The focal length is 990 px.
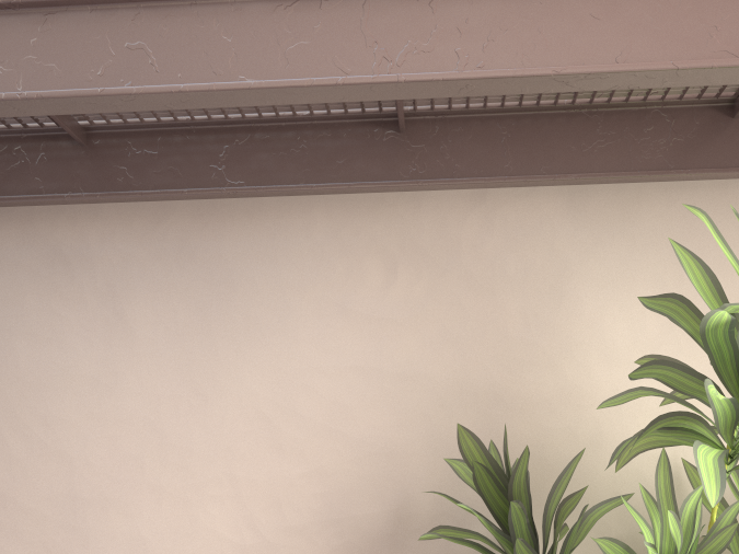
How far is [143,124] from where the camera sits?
290cm

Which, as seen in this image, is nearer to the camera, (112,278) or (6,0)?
(6,0)

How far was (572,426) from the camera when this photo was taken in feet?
8.89

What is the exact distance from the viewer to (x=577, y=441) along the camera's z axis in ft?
8.86

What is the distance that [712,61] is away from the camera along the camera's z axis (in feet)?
6.91

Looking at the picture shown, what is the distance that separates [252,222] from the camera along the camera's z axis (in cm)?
288

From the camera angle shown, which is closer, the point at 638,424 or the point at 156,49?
the point at 156,49

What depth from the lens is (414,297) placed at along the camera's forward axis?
281cm

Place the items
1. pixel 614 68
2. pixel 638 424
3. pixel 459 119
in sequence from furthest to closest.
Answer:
pixel 459 119
pixel 638 424
pixel 614 68

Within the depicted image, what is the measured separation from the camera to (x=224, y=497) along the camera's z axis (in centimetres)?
274

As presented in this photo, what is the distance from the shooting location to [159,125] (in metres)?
2.91

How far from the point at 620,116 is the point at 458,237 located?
0.52m

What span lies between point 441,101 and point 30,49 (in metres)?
1.05

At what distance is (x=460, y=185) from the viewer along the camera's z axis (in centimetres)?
282

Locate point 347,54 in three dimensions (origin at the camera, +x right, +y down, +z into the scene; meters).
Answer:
(-0.04, -0.42, 2.19)

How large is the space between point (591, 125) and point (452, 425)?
33.9 inches

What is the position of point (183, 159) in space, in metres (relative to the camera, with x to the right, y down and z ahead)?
(-0.51, -0.30, 2.91)

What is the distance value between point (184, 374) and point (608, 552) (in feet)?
4.36

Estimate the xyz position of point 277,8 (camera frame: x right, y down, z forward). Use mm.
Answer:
(-183, -511, 2220)

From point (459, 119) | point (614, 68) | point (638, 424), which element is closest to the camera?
point (614, 68)

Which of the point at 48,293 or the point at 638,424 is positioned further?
the point at 48,293

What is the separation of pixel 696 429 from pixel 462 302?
85 centimetres

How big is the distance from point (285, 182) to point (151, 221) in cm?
39
